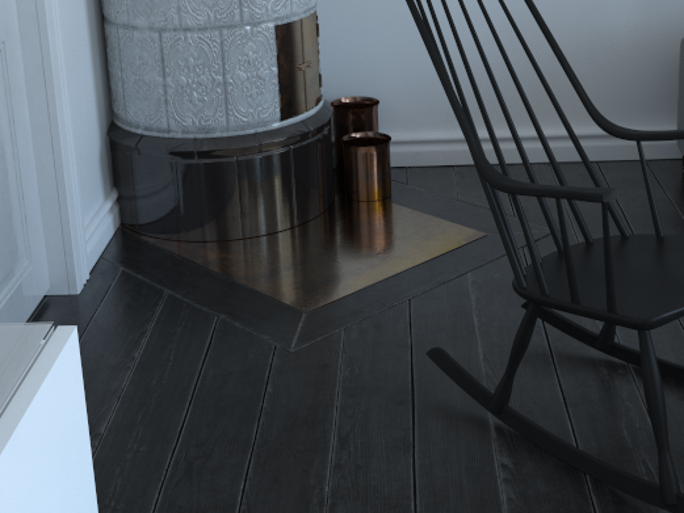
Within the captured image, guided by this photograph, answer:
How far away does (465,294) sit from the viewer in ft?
10.6

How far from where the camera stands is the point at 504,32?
4.07 meters

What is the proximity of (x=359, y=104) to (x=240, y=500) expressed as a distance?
204cm

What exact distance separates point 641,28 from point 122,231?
6.35 feet

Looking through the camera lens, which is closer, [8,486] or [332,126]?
[8,486]

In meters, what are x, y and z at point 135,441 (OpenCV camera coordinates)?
(-0.45, 0.40, 2.62)

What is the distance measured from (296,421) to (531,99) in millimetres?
1933

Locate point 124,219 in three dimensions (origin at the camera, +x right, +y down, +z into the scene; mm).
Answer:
(-717, -122, 3818)

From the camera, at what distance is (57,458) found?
140cm

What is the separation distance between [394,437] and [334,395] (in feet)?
0.75

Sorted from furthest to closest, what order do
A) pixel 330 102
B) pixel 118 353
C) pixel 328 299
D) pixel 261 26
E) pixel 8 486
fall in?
pixel 330 102, pixel 261 26, pixel 328 299, pixel 118 353, pixel 8 486

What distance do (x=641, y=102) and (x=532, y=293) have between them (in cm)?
197

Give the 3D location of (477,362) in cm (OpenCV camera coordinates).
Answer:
(33, 25, 287)

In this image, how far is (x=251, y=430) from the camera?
2633 mm

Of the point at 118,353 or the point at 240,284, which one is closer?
the point at 118,353

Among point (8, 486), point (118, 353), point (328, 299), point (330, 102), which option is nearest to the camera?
point (8, 486)

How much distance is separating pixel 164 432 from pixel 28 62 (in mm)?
1110

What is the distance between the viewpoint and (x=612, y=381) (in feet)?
9.06

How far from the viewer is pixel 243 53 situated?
348 cm

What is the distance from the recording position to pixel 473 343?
2.97 meters

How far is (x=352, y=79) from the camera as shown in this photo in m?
4.16

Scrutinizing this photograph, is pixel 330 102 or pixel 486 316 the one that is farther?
pixel 330 102

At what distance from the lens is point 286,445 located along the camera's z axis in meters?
2.58
